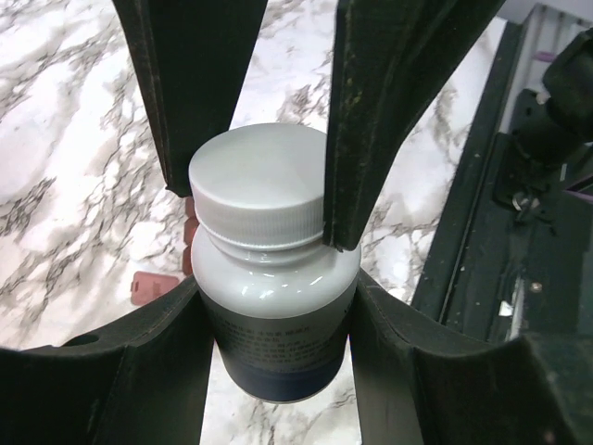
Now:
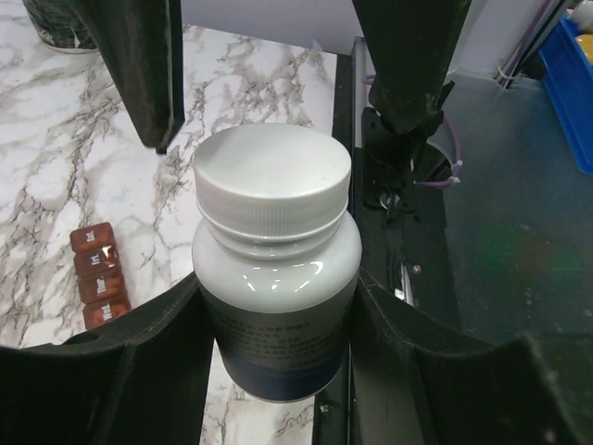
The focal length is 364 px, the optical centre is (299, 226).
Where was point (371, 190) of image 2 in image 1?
[505, 184]
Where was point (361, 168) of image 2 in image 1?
[500, 157]
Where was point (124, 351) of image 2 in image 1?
on the gripper
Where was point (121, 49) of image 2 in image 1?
moved
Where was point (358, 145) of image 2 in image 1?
[503, 129]
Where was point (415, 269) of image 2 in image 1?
[534, 286]
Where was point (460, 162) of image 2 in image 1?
out of view
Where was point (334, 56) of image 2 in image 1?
[503, 23]
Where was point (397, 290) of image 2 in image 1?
[504, 303]
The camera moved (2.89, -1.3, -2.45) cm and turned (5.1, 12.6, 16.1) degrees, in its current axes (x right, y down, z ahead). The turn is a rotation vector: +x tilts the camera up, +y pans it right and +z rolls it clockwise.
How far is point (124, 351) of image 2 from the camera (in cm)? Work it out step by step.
In image 1: it moves with the camera, so can't triangulate
Estimated depth ≈ 6.7 cm
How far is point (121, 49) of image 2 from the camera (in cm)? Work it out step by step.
In image 1: it moved, so can't triangulate
Estimated depth ≈ 6.7 cm
